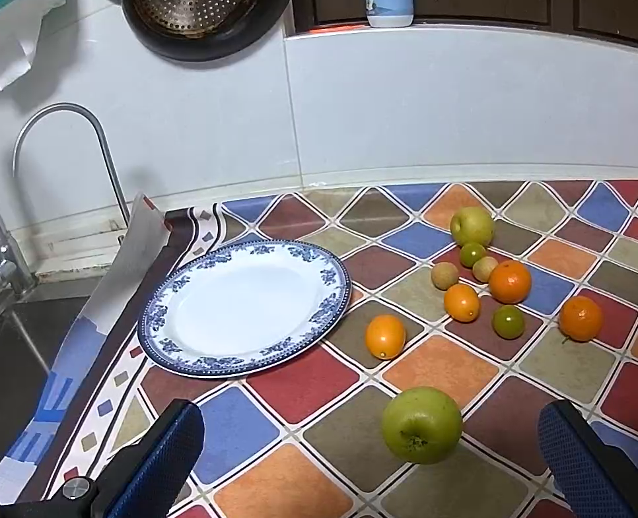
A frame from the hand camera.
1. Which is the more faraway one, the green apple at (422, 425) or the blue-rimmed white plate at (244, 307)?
the blue-rimmed white plate
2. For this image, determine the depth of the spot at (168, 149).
21.0 inches
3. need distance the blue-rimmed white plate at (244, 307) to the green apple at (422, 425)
9.3 inches
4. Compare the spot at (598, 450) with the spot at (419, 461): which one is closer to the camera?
the spot at (598, 450)
